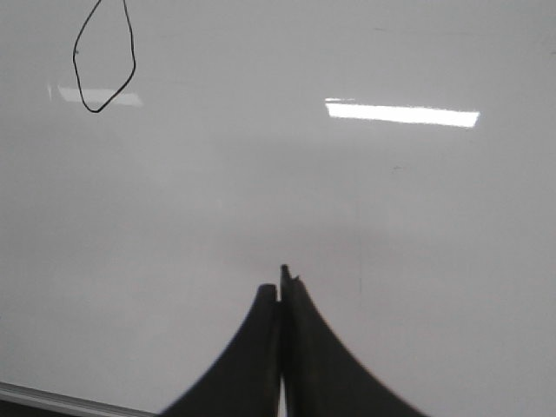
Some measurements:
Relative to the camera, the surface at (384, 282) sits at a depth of 33.9 cm.
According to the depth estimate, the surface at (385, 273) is 33.8 cm from the camera.
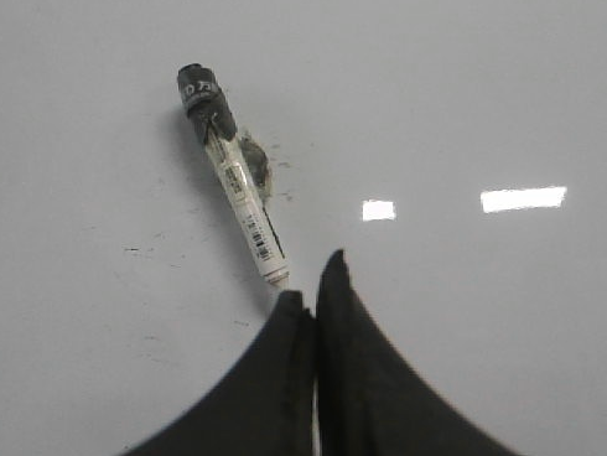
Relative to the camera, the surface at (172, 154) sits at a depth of 32.8 cm.
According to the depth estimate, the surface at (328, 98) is 32.7 cm from the camera.
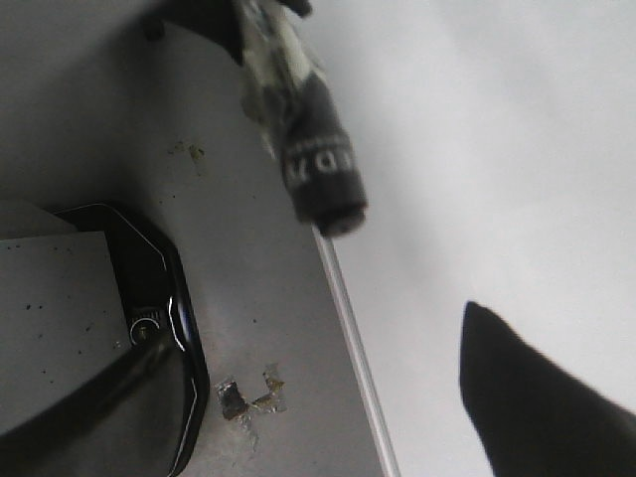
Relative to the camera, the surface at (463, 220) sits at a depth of 31.5 cm.
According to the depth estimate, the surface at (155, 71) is 107.8 cm from the camera.
